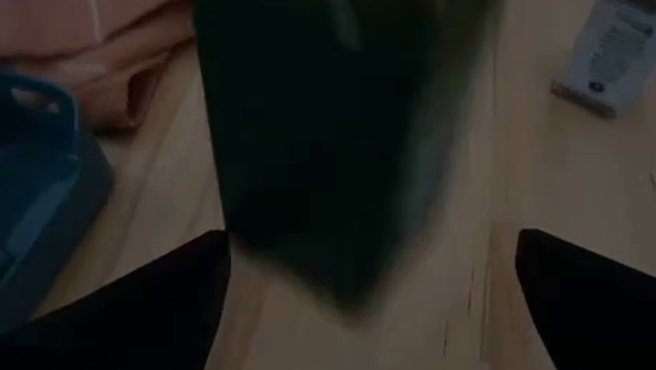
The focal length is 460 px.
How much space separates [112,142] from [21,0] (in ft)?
0.470

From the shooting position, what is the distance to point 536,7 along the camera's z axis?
12.78 inches

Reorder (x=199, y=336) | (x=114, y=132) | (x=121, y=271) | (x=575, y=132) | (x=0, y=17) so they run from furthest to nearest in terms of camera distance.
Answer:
(x=0, y=17) → (x=114, y=132) → (x=575, y=132) → (x=121, y=271) → (x=199, y=336)

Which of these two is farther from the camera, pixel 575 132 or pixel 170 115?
pixel 170 115

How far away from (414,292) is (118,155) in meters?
0.197

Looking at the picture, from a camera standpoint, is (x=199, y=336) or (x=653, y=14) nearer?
(x=199, y=336)

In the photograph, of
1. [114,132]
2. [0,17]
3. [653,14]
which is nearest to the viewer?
[653,14]

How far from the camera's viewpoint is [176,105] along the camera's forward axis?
303 mm

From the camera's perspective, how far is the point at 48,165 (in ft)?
0.925

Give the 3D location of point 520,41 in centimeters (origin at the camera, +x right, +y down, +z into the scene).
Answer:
(13.3, -9.8, 31.0)

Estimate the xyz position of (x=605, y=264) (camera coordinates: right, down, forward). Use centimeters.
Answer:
(5.2, 1.5, 8.5)

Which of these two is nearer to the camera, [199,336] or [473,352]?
[199,336]

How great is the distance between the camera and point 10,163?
11.15 inches

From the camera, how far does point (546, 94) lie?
287 mm

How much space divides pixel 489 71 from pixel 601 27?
0.248 ft

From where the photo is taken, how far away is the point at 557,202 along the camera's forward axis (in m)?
0.251

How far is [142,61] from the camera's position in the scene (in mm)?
305

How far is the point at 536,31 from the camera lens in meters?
0.313

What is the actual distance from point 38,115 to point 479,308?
26.4 cm

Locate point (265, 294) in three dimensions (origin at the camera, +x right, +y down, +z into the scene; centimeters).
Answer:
(-3.2, 5.6, 23.8)

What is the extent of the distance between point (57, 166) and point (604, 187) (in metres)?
0.321

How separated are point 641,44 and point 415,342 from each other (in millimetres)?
187

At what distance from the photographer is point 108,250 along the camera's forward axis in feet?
0.840
